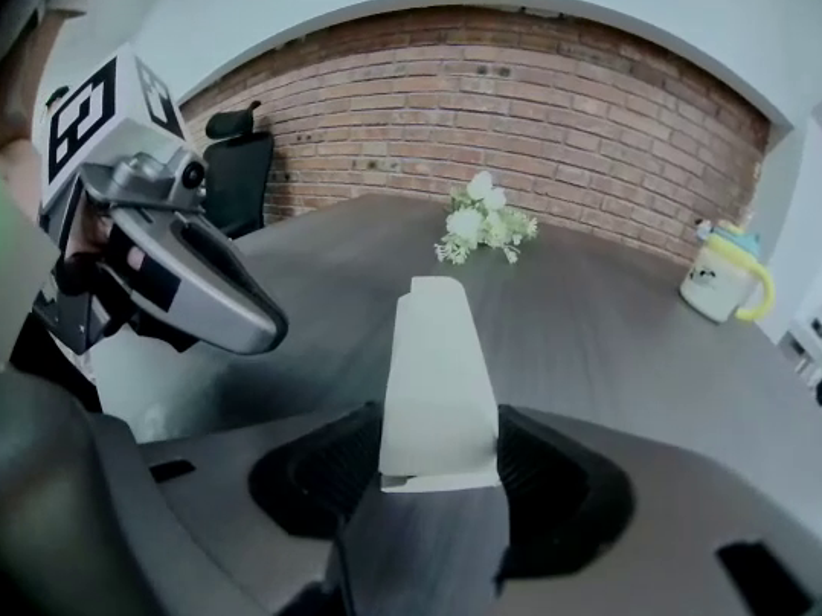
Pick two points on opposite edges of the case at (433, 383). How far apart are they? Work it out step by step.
Real size ~ 5.4 cm
Edge pixels: (388, 383), (490, 383)
Size in pixels = 490 - 388 = 102 px
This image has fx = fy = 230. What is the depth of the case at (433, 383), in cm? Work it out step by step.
Depth = focal length * real size / size in pixels = 230 * 5.4 / 102 = 12.2 cm
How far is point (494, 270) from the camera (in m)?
0.321
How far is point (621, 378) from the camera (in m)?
0.169
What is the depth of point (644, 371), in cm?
17.6
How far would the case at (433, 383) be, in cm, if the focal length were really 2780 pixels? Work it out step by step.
Depth = focal length * real size / size in pixels = 2780 * 5.4 / 102 = 147.2 cm
